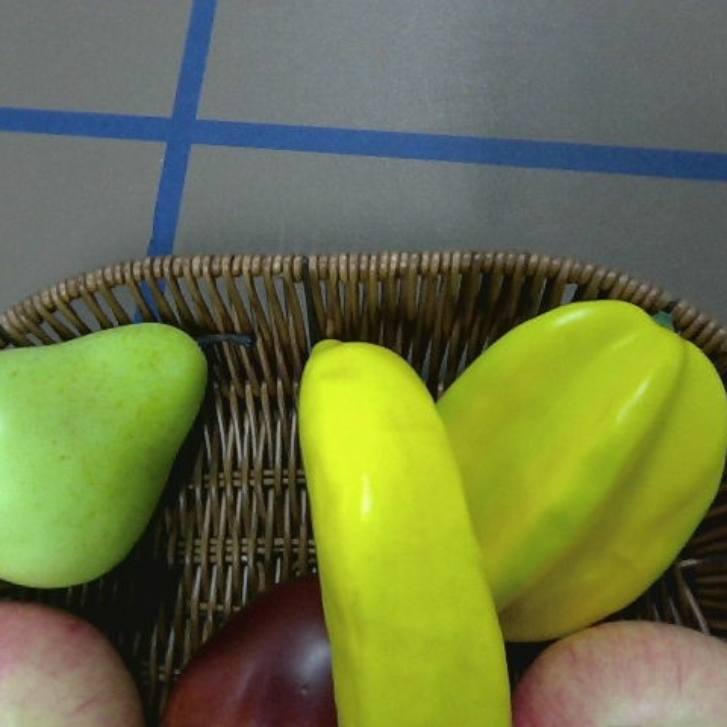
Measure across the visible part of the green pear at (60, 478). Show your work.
Real size: about 6.8 cm
Edges: (34, 347), (81, 581)
Apparent size = sqrt((81 - 34)^2 + (581 - 347)^2) = 239 px
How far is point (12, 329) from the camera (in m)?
0.225
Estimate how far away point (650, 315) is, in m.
0.196
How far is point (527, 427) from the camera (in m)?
0.172
